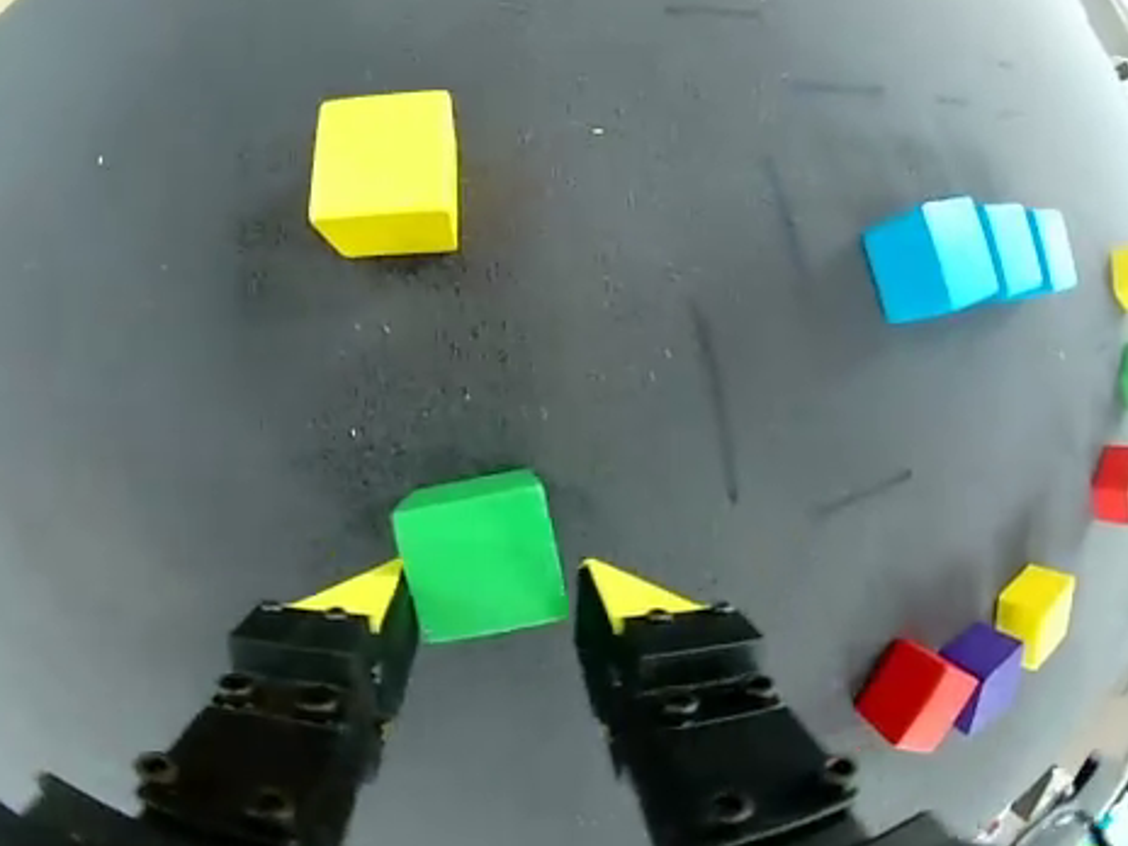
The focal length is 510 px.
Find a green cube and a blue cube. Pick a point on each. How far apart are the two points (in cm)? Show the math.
Green cube: at (475, 538), depth ≈ 9.5 cm
Blue cube: at (927, 266), depth ≈ 9.9 cm
Difference across the image ≈ 13.4 cm
Depth difference = 9.9 - 9.5 = 0.4 cm
Straight-line distance = √(difference across the image² + depth difference²) = √(13.4² + 0.4²) = 13.4 cm
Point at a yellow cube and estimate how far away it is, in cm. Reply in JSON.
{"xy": [382, 181], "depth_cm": 9.9}
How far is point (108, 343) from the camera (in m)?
0.129
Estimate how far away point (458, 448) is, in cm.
12.6
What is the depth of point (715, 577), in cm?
12.2
